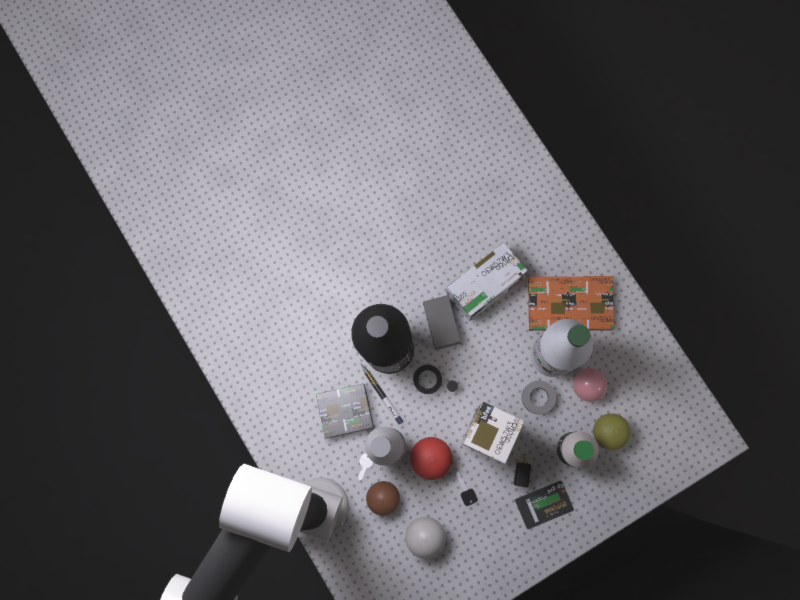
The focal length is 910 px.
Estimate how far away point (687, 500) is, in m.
2.29
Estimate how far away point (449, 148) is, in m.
1.63
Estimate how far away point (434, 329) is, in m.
1.54
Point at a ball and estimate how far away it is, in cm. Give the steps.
Location: (425, 537)
Opposite edges: (425, 517), (425, 558)
Size in the image = 558 - 517 = 41 px
Real size ~ 6.4 cm
Depth = focal length * real size / size in the image = 910 * 6.4 / 41 = 142.0 cm
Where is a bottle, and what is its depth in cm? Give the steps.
Location: (562, 348)
Opposite edges: (545, 332), (578, 365)
Size in the image = sqrt((578 - 545)**2 + (365 - 332)**2) = 47 px
Real size ~ 7.1 cm
Depth = focal length * real size / size in the image = 910 * 7.1 / 47 = 137.5 cm
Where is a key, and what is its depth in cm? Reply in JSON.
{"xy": [467, 493], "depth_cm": 153.6}
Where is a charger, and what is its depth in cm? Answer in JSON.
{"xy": [522, 472], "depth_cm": 150.6}
